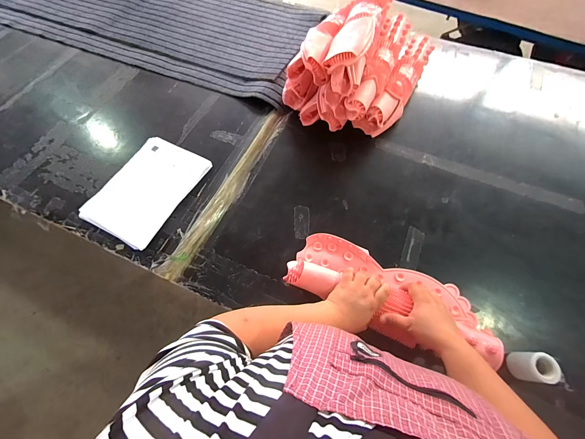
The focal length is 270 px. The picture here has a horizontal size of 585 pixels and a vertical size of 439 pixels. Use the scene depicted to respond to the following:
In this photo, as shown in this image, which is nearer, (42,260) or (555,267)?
(555,267)

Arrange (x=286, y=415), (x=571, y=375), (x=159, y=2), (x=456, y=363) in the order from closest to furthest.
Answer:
(x=286, y=415), (x=456, y=363), (x=571, y=375), (x=159, y=2)

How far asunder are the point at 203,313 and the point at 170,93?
1150 mm

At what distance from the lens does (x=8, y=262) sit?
1.575 meters

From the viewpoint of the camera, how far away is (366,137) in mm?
847

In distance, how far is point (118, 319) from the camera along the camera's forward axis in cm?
144.4

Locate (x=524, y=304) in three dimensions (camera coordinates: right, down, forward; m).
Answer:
(0.526, 0.192, 0.606)

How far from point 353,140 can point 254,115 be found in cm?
32.9

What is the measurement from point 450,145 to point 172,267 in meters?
0.873

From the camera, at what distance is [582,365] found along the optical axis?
1.763 ft

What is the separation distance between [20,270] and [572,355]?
2.362 metres

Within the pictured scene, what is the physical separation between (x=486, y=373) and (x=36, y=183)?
3.743 ft

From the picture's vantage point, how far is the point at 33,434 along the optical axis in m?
1.235

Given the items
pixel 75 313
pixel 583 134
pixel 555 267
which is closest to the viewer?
pixel 555 267

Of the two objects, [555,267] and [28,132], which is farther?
[28,132]

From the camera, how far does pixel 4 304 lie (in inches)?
58.61

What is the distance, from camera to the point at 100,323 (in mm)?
1435

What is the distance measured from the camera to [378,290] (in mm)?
517

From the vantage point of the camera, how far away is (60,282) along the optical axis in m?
1.509

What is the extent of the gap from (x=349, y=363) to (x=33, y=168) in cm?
100.8

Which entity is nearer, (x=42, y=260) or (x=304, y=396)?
(x=304, y=396)

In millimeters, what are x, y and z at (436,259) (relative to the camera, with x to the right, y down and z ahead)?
(355, 99, 659)

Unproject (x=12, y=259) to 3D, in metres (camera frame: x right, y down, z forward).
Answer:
(-1.657, 0.238, 1.577)
